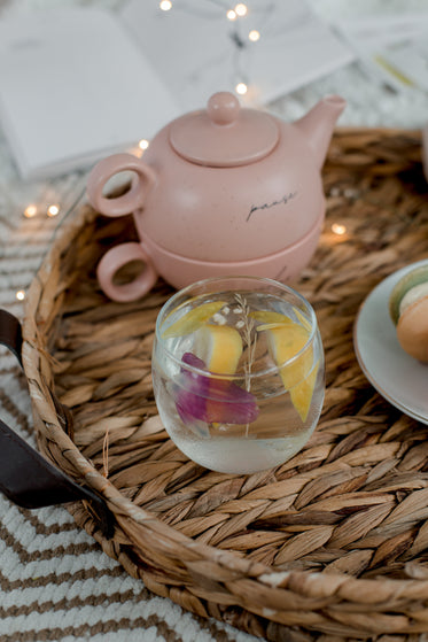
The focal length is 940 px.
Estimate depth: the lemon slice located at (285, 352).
510 millimetres.
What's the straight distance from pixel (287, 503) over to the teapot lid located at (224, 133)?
233 millimetres.
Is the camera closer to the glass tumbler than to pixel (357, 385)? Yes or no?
Yes.
